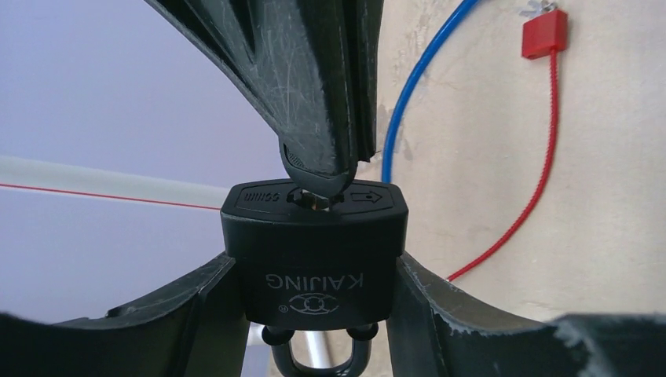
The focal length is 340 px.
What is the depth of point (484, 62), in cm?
35.7
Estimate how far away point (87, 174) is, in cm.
27.3
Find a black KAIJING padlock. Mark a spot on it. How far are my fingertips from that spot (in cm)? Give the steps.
Where the fingertips would meet: pixel (320, 246), depth ≈ 14.8 cm
Black KAIJING padlock: pixel (315, 257), depth ≈ 9.9 cm
Forward = object depth - fingertip depth = 9.9 - 14.8 = -4.9 cm
Right of the fingertips ≈ 0.1 cm
Down from the fingertips ≈ -0.5 cm
Distance = sqrt(forward^2 + right^2 + down^2) = sqrt((-4.9)^2 + 0.1^2 + (-0.5)^2) = 4.9 cm
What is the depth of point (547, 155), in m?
0.285
